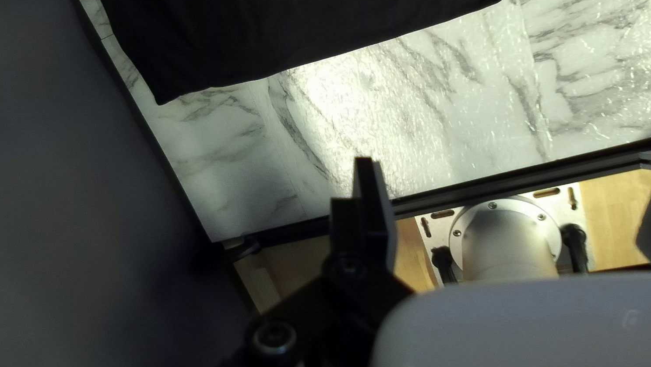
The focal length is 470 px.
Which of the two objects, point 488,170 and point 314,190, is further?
point 314,190

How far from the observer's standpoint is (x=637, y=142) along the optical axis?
19.62 inches

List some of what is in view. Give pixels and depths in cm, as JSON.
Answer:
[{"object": "shirt", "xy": [276, 9], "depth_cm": 51.5}]

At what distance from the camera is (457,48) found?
1.625 ft

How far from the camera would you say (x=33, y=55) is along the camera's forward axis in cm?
52.2

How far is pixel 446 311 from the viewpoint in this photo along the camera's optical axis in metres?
0.07

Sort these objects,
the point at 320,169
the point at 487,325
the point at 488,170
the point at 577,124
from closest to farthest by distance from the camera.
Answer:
the point at 487,325
the point at 577,124
the point at 488,170
the point at 320,169

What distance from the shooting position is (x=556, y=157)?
1.721 feet

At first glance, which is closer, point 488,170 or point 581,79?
point 581,79

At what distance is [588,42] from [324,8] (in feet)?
0.87

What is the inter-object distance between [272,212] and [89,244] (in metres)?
0.23

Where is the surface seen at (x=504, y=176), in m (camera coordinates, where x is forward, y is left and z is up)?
(0.552, -0.207, 0.008)

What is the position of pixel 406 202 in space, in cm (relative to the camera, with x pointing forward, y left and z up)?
(58.7, -9.9, -2.4)

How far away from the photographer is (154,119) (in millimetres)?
616

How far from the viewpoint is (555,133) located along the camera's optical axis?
512 millimetres

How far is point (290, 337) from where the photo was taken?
0.300ft

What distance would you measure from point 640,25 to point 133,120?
584mm

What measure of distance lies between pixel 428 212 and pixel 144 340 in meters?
0.38
